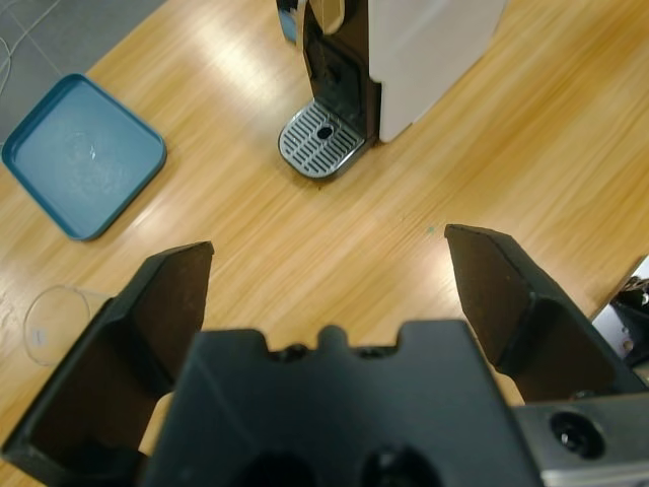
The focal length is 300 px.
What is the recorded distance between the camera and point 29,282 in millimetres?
374

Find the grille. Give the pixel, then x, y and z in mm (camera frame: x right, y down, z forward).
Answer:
(321, 136), at (-10, -143, 339)

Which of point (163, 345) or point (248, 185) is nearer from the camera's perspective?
point (163, 345)

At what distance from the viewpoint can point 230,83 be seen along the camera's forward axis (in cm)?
40.0

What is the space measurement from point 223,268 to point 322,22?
252 mm

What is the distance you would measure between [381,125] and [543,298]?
28.5 cm

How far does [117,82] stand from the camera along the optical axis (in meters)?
0.425

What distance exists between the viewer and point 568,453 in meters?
0.044

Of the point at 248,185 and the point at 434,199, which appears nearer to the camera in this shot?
the point at 434,199

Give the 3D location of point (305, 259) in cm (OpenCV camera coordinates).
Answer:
(-2.9, -0.4, 33.7)

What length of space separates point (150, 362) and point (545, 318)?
103 millimetres

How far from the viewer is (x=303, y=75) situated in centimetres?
38.8

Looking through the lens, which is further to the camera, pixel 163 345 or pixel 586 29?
pixel 586 29

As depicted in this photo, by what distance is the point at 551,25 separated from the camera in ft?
1.178

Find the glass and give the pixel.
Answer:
(52, 321)

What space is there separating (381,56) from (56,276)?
17.45 inches

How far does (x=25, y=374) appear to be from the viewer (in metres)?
0.348

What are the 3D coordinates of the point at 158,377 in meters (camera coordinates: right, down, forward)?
(-0.048, 0.032, 0.084)

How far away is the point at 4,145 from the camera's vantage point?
0.412 metres
